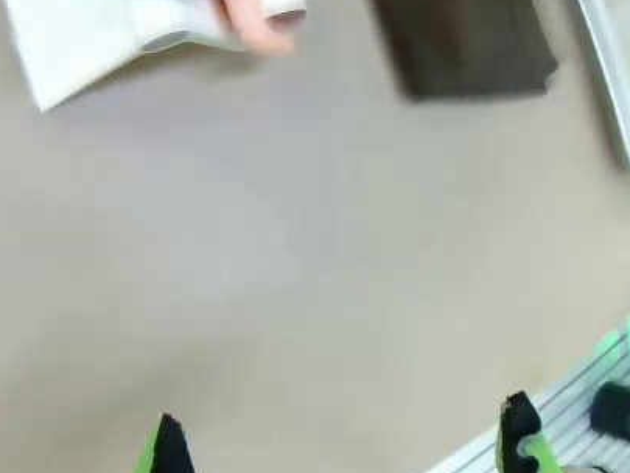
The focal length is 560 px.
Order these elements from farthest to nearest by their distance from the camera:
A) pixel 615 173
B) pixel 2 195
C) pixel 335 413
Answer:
pixel 615 173 > pixel 335 413 > pixel 2 195

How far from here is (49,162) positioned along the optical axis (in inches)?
11.40

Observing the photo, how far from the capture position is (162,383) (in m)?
0.32

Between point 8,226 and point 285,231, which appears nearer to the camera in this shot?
point 8,226

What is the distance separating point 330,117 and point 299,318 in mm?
130

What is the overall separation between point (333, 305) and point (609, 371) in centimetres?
55.1

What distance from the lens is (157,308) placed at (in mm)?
319

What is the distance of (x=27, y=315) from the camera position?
287mm

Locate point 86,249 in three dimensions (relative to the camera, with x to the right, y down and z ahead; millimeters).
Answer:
(-128, 7, 300)

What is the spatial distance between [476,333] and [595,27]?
30.9 centimetres

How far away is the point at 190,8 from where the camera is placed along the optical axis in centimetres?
23.3

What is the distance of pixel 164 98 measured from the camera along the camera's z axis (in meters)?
0.32

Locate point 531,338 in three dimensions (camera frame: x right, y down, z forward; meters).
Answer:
(0.181, 0.085, 0.445)

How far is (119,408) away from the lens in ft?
1.02

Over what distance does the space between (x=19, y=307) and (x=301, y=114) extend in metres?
0.21

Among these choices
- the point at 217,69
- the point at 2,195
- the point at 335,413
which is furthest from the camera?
the point at 335,413

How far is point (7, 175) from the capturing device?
0.28 metres

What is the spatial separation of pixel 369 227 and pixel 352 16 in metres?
0.14

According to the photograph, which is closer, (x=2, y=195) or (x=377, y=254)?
(x=2, y=195)

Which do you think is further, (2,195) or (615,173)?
(615,173)

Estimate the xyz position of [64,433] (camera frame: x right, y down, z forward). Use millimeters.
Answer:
(-146, 116, 296)

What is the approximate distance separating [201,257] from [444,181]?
182 millimetres

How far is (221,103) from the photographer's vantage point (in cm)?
32.9
